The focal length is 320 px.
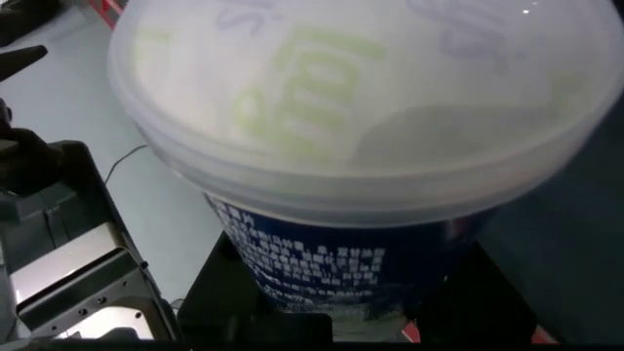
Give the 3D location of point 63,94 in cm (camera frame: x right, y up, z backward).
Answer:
(-140.4, 46.8, -181.9)

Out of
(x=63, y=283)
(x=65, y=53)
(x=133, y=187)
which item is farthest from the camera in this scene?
(x=65, y=53)

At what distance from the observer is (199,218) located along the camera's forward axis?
131.9 cm

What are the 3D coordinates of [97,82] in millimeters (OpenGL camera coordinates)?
(-1213, 534, -1817)

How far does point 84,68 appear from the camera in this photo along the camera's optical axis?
189.0cm

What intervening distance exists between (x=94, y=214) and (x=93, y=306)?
13.5 cm

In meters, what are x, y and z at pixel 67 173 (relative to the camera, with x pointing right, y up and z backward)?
(-0.389, 0.004, -0.512)

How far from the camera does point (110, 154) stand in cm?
155.3

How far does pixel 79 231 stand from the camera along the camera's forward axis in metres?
0.47

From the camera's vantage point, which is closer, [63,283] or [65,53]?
[63,283]

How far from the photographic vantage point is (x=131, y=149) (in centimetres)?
154.5

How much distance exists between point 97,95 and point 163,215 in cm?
92.6

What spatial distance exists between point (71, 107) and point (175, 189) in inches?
36.20

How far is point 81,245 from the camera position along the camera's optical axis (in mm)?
456

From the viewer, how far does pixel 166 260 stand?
1.27m

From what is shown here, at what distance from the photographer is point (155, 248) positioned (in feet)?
4.27

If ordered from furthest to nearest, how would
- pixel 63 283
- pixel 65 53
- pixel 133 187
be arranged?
pixel 65 53 → pixel 133 187 → pixel 63 283

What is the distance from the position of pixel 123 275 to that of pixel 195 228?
86.3 cm

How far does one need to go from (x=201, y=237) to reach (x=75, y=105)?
3.849ft

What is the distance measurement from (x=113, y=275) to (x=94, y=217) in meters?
0.09

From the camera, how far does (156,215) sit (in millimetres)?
1367
